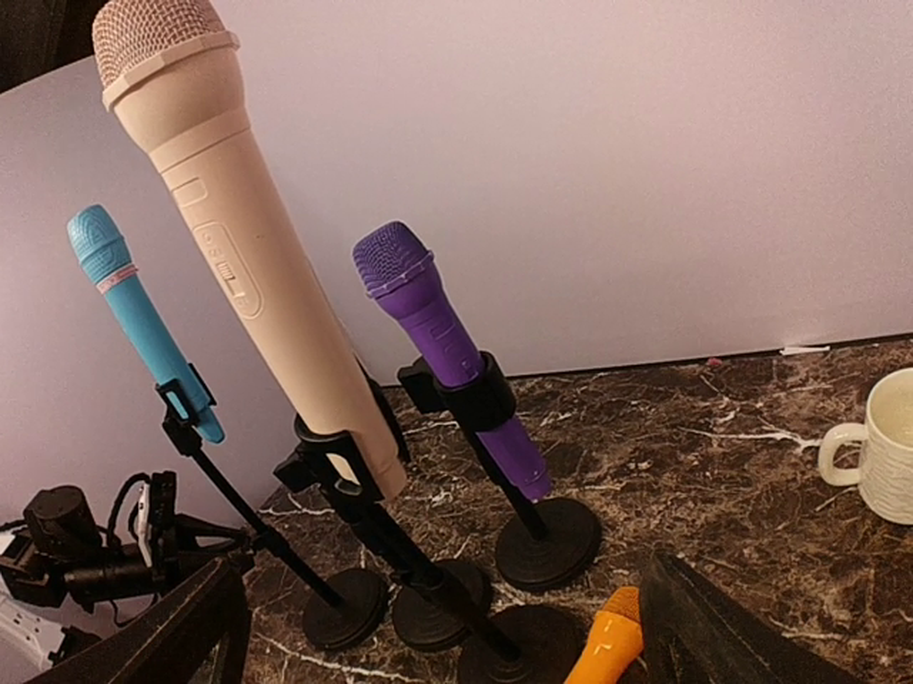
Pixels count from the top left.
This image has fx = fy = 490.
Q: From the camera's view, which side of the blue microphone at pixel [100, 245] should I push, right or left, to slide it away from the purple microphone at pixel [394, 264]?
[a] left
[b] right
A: [b]
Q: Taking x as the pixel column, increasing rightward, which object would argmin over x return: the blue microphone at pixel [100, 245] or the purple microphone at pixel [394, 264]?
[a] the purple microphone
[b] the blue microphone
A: [b]
